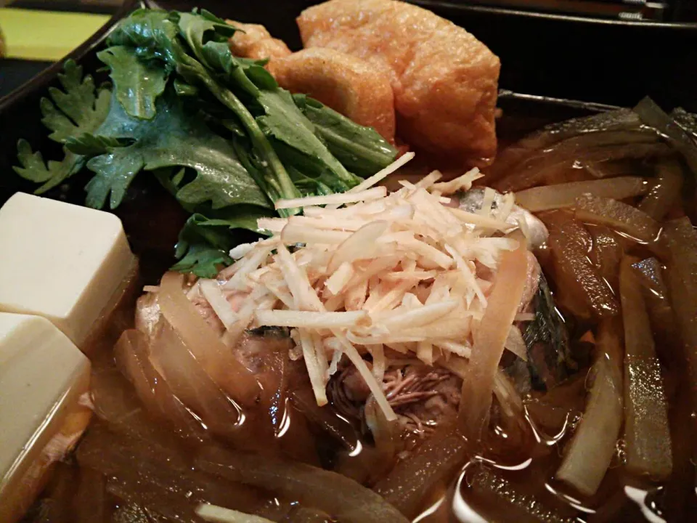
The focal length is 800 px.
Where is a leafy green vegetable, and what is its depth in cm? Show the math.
Pixel: (197, 131)
Opposite edges: (43, 102), (383, 165)
Apparent size = sqrt((383 - 43)^2 + (165 - 102)^2) = 346 px
Actual size: about 9.2 cm
Distance from the camera = focal length * actual size / apparent size = 800 * 9.2 / 346 = 21.3 cm
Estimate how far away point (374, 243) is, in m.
0.167
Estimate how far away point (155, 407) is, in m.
0.177
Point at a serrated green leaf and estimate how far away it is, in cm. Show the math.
Pixel: (171, 151)
Opposite edges: (97, 134), (268, 202)
Apparent size = sqrt((268 - 97)^2 + (202 - 134)^2) = 184 px
Actual size: about 4.9 cm
Distance from the camera = focal length * actual size / apparent size = 800 * 4.9 / 184 = 21.3 cm
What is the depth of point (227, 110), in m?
0.216
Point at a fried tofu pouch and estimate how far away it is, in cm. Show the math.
Pixel: (323, 77)
Opposite edges: (227, 22), (394, 115)
Apparent size = sqrt((394 - 227)^2 + (115 - 22)^2) = 191 px
Actual size: about 5.4 cm
Distance from the camera = focal length * actual size / apparent size = 800 * 5.4 / 191 = 22.6 cm
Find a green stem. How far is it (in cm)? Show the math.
Pixel: (249, 126)
Opposite edges: (189, 58), (298, 212)
Apparent size = sqrt((298 - 189)^2 + (212 - 58)^2) = 189 px
Actual size: about 4.9 cm
Distance from the camera = focal length * actual size / apparent size = 800 * 4.9 / 189 = 20.7 cm
